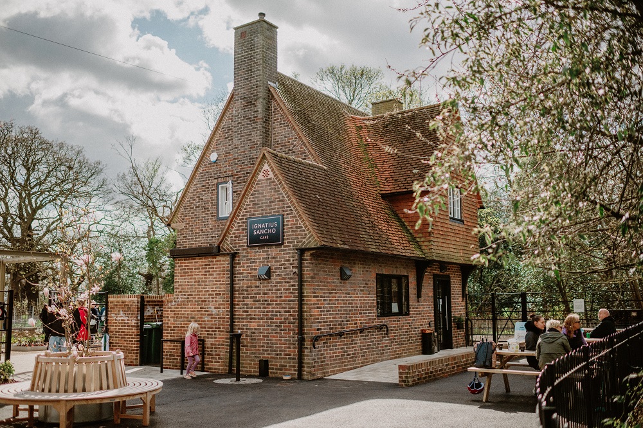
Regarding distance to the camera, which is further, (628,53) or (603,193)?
(603,193)

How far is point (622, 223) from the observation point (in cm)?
569

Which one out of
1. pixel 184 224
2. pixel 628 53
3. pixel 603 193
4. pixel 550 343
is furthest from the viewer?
pixel 184 224

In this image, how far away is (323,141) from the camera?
17344 mm

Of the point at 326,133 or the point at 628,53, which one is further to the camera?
the point at 326,133

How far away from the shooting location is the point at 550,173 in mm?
6871

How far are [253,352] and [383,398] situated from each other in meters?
4.57

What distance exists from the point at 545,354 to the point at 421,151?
32.2ft

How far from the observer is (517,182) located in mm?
8352

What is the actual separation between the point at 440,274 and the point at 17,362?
43.0ft

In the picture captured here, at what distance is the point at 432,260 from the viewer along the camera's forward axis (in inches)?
671

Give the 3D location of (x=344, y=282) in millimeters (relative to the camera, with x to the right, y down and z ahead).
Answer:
(578, 1685, 14320)

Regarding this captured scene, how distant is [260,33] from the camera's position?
16.9 metres

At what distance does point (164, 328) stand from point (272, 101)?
7.09 meters

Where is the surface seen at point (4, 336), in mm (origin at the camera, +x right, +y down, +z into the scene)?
(-12687, 4898, 23266)

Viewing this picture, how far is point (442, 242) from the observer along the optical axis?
710 inches

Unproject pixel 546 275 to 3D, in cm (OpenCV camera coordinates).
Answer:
(874, 238, 2256)

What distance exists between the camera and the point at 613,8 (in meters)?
6.70

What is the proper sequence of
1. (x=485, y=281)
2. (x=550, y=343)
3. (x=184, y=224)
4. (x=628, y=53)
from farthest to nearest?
(x=485, y=281), (x=184, y=224), (x=550, y=343), (x=628, y=53)

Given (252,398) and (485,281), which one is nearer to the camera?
(252,398)

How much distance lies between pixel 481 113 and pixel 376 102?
57.3ft

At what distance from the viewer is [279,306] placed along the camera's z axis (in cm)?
1366

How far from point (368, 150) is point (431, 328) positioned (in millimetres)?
6349
